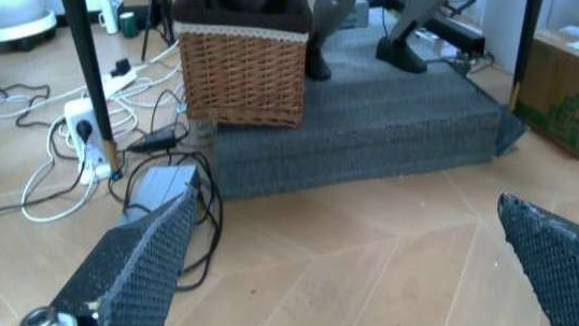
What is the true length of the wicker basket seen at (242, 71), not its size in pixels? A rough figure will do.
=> The maximum extent of the wicker basket seen at (242, 71) is roughly 29 cm.
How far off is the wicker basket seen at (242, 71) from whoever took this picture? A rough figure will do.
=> In camera coordinates, the wicker basket seen at (242, 71) has a depth of 84 cm.
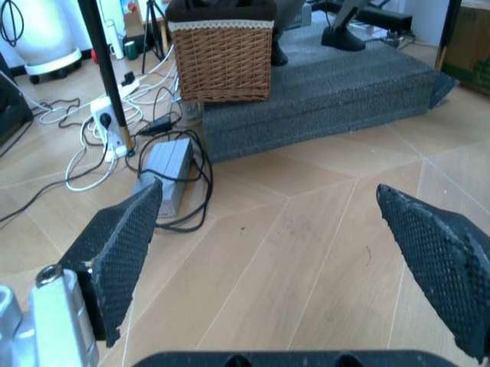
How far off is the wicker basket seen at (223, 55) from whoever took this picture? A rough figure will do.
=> In camera coordinates, the wicker basket seen at (223, 55) has a depth of 75 cm.
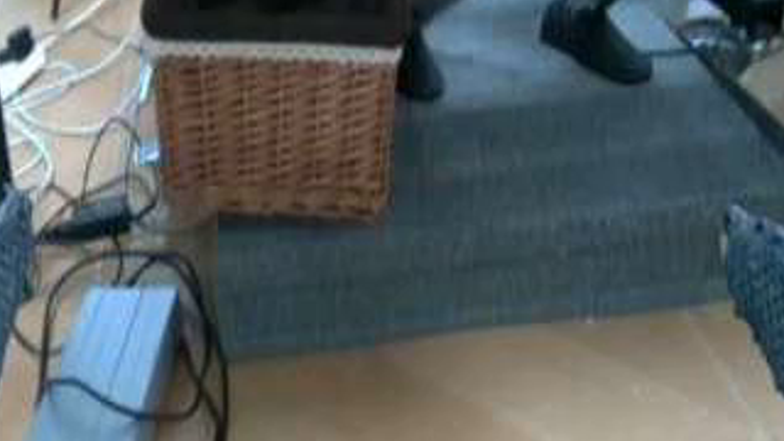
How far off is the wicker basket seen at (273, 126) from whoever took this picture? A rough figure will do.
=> In camera coordinates, the wicker basket seen at (273, 126) has a depth of 99 cm.
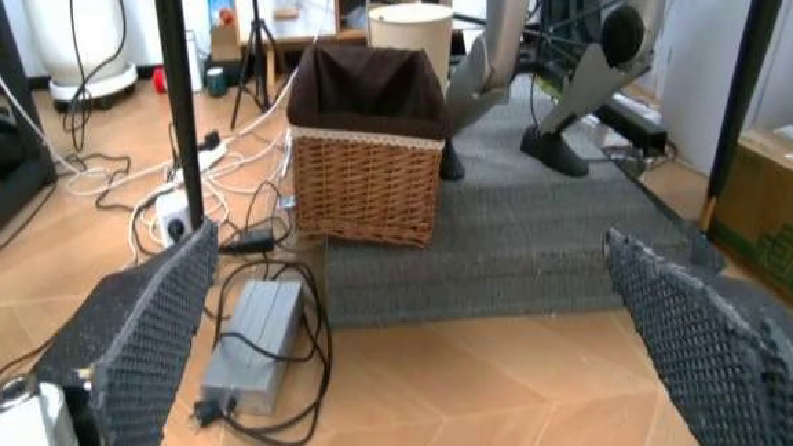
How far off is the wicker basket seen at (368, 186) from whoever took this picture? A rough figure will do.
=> In camera coordinates, the wicker basket seen at (368, 186) has a depth of 91 cm.
